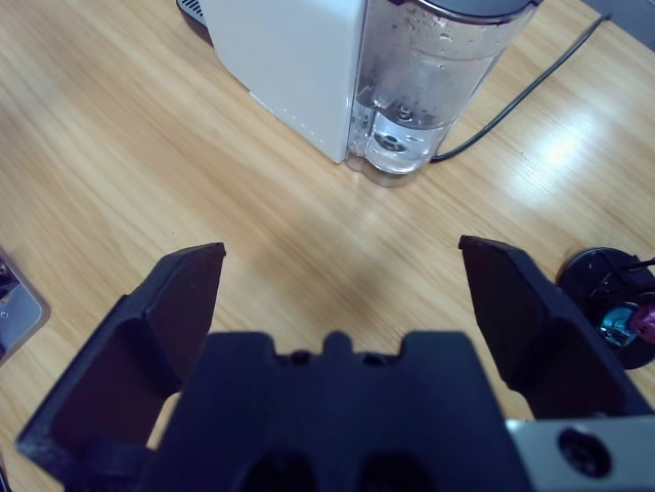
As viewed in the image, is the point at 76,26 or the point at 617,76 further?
the point at 617,76

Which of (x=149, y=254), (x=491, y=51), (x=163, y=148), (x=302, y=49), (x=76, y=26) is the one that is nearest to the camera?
(x=491, y=51)

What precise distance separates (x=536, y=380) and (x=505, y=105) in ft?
1.151

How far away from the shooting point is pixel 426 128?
220 mm

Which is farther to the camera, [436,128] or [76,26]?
[76,26]

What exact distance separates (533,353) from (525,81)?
1.272 ft

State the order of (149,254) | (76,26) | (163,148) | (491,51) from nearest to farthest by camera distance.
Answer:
(491,51) < (149,254) < (163,148) < (76,26)

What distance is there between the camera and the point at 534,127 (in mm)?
328

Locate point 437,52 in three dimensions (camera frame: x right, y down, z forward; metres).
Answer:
(0.053, -0.108, 0.157)

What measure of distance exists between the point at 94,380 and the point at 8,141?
389mm

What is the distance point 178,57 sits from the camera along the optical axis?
0.328 m

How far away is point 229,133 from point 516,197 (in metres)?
0.294

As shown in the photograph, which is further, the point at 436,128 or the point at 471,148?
the point at 471,148

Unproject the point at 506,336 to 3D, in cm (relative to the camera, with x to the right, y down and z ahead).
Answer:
(5.0, 2.2, 8.8)

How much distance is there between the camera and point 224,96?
1.040 feet

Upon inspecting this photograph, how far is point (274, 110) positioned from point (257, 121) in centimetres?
2.2

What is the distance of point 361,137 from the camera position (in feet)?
0.839

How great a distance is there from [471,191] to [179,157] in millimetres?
289

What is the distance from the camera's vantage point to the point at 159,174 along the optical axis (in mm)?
289

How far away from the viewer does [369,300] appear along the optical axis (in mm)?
268

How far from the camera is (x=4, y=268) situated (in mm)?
241

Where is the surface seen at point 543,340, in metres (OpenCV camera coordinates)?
(0.051, 0.020, 0.075)

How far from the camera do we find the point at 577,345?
68mm
